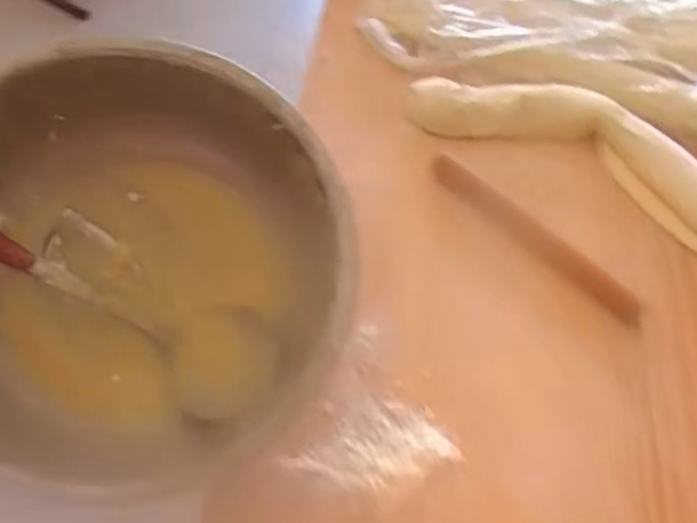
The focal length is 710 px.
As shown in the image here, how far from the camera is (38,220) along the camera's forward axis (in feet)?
1.993

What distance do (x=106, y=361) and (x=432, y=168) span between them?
40.9 cm

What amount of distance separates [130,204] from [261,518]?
29.2 cm

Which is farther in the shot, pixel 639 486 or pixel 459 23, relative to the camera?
pixel 459 23

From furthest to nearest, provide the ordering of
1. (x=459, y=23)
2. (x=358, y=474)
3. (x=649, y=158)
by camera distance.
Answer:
(x=459, y=23) → (x=649, y=158) → (x=358, y=474)

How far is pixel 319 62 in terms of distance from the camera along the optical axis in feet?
3.330

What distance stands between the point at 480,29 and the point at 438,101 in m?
0.155

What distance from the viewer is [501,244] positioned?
74.9 centimetres

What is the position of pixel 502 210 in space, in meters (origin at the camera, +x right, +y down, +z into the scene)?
(0.166, -0.055, 0.763)

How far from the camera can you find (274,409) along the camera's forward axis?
1.811 feet

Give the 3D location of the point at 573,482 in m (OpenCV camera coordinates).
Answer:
(0.201, 0.197, 0.636)

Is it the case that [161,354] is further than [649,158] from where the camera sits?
No

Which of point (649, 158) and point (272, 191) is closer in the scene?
point (272, 191)

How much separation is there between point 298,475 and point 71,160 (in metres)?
0.342

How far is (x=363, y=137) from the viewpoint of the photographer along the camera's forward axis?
2.956 ft

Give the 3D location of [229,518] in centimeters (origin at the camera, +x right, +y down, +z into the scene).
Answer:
(-9.7, 21.0, 58.6)

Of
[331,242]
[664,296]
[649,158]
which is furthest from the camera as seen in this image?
[649,158]

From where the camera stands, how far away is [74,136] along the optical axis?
24.90 inches

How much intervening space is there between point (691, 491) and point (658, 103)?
481 mm

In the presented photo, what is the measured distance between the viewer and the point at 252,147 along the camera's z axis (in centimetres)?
58.0

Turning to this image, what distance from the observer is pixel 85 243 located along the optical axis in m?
0.607

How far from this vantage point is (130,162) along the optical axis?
627 mm

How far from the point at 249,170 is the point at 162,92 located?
9.6 cm
